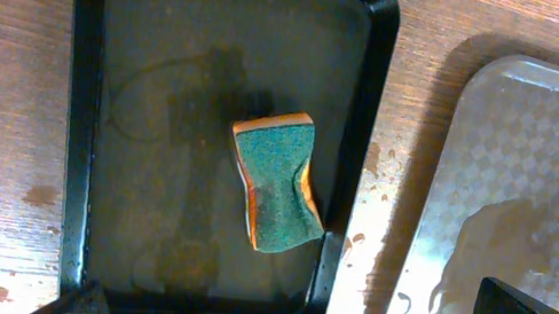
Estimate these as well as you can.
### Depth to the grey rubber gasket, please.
No grey rubber gasket in this image.

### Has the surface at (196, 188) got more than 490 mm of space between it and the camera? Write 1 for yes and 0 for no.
0

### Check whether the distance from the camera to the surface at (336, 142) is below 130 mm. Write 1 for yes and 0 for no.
0

